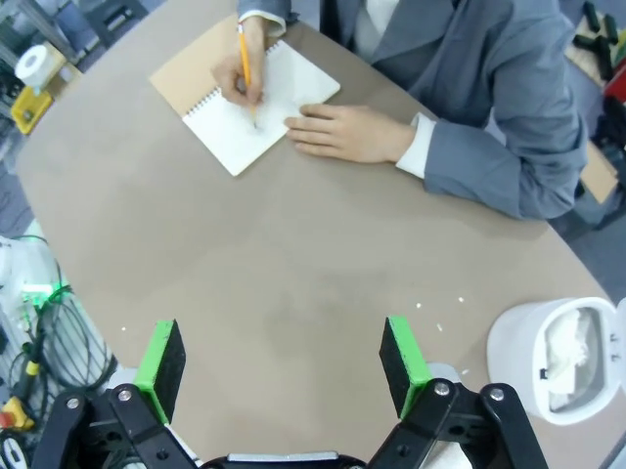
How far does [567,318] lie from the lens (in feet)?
0.97

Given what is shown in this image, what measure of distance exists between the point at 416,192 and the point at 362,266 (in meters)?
0.12

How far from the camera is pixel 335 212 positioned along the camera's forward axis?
0.47 metres

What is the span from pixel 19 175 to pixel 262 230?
562 millimetres

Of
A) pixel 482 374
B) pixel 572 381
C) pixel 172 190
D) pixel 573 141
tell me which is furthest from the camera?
pixel 172 190

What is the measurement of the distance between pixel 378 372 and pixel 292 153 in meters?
0.32

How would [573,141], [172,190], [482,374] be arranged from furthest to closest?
[172,190] > [482,374] > [573,141]

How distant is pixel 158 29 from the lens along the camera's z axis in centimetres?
57.2

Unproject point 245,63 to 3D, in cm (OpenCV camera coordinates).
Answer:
(-9.4, -25.0, 44.8)

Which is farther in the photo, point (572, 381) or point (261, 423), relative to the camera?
point (261, 423)

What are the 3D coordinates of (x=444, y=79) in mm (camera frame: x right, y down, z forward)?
(180, -224, 432)

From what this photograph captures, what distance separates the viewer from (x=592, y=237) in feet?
4.16

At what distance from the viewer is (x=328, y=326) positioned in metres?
0.44

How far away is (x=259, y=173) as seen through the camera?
0.49 meters

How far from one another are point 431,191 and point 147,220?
0.41 m

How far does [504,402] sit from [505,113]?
396mm

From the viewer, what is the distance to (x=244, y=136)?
50.0 cm

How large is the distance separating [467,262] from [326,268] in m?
0.19

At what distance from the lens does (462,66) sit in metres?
0.39

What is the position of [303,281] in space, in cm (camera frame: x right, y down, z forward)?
(-1.3, 5.1, 45.7)

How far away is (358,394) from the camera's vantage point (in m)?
0.42

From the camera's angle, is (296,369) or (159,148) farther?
(159,148)

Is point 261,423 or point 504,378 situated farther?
point 261,423
